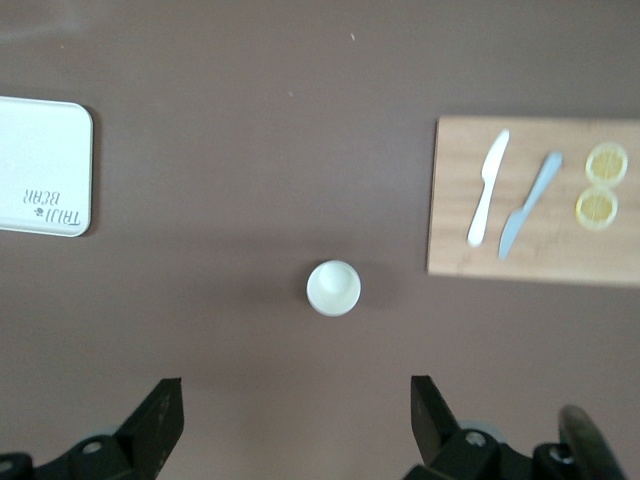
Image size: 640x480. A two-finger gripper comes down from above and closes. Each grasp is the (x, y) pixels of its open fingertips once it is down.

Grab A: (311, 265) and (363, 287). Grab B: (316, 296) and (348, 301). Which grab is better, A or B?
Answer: A

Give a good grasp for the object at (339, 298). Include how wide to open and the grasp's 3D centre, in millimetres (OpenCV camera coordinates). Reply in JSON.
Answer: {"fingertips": [[306, 278], [362, 289]], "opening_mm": 90, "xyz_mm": [19, 67, 620]}

